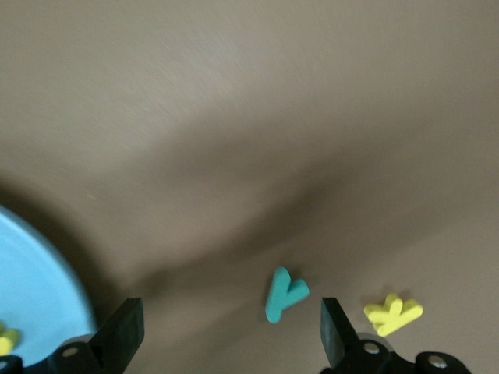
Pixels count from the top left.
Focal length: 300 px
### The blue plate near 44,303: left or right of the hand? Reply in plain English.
Relative to the end effector, the blue plate near 44,303 falls on the left.

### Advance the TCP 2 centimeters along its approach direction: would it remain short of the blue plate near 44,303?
no

